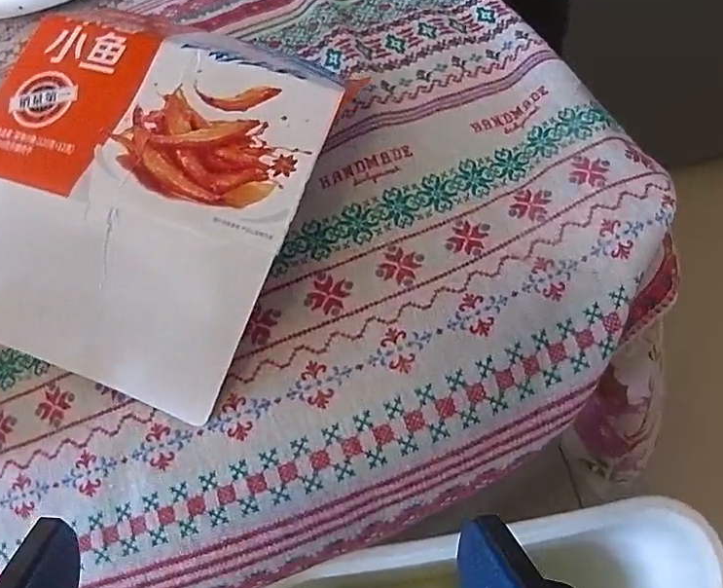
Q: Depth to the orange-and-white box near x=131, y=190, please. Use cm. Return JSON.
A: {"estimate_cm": 18.3}
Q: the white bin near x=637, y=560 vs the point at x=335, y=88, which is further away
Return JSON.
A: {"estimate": "white bin near x=637, y=560"}
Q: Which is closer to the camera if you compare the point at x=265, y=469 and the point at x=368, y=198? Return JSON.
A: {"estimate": "point at x=265, y=469"}
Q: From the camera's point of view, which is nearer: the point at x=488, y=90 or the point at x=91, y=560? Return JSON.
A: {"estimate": "point at x=91, y=560"}
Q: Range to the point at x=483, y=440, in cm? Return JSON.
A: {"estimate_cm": 19.5}
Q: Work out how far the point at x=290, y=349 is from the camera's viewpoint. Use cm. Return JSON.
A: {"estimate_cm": 21.0}
